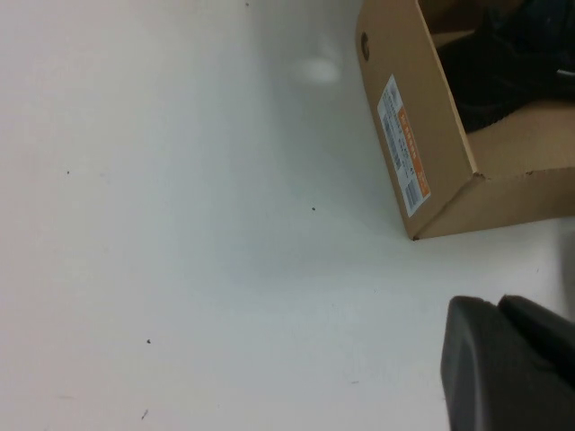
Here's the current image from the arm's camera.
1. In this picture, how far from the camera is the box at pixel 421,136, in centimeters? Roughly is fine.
40 cm
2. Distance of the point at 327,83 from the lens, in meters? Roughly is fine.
0.52 m
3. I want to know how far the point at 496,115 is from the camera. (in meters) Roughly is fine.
0.48 m
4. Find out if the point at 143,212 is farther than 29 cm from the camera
Yes
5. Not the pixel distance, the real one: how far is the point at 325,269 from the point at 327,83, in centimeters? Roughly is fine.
18 cm
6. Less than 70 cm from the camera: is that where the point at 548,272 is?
Yes
